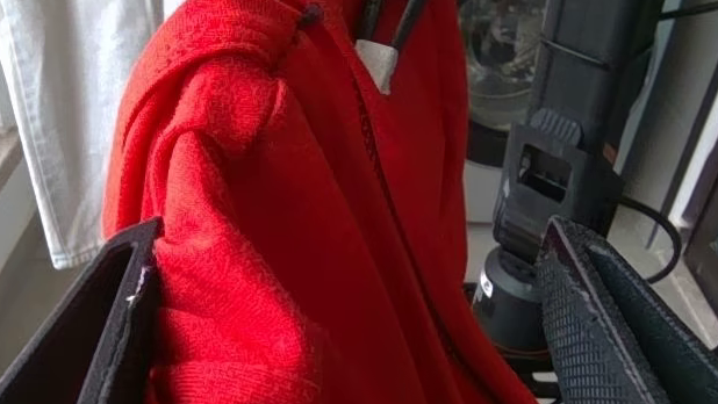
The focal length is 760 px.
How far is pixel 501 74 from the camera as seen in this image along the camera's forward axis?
1687 mm

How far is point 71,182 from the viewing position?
93.5cm

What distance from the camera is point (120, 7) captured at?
2.749ft

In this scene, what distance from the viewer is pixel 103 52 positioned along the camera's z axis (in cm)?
86.1

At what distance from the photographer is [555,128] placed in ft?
1.811

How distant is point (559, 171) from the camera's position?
1.903 ft

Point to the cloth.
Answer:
(264, 332)

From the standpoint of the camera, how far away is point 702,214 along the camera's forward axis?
5.825ft
